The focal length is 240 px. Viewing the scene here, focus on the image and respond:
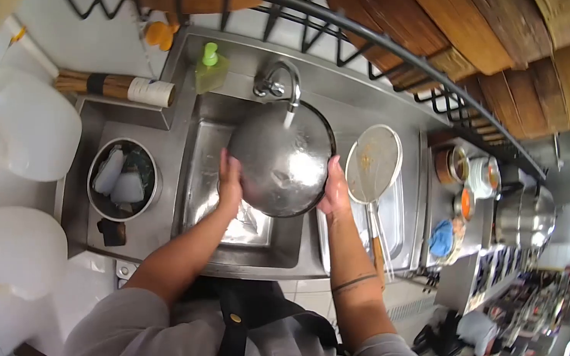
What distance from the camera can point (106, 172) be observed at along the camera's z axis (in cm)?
40.8

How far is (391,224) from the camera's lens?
782 mm

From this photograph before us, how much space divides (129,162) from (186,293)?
0.34 metres

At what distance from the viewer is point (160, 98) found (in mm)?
383

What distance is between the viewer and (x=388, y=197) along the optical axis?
2.602 feet

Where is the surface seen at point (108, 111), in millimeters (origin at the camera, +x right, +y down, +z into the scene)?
(-477, -173, 488)

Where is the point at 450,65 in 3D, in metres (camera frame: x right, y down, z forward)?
(0.104, -0.069, 0.108)

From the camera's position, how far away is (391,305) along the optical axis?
183.3 cm

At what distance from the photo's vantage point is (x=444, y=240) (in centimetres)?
76.9

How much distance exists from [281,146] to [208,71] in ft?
0.92

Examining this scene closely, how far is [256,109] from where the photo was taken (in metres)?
0.61

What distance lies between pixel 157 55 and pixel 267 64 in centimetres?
30.8

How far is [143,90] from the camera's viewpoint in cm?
37.2

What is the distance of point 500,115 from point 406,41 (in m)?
0.15

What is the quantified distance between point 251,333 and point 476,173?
1160 mm

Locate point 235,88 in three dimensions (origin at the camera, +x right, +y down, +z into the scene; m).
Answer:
(-0.142, -0.257, 0.640)

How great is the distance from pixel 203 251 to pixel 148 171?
0.26m

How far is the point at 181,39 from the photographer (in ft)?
1.46
